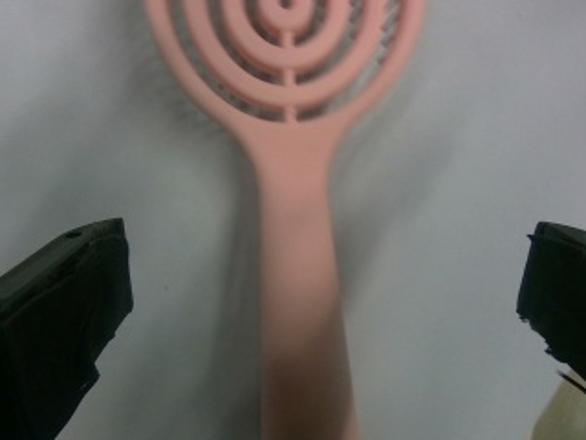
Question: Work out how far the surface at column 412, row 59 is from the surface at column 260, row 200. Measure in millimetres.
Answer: 81 millimeters

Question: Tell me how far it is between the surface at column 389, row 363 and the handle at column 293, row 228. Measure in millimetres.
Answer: 72 millimeters

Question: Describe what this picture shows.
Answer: A pink vented hairbrush lies on a pale, plain surface, with the dark tips of a gripper showing at the left and right edges.

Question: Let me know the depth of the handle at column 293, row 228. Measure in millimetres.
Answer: 109 millimeters

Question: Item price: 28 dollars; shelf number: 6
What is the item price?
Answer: 28 dollars

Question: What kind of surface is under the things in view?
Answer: It is a plain, smooth surface in a pale grey or white colour.

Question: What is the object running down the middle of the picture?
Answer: It is a pink hairbrush.

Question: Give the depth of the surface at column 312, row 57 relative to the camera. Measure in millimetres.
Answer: 105 millimeters

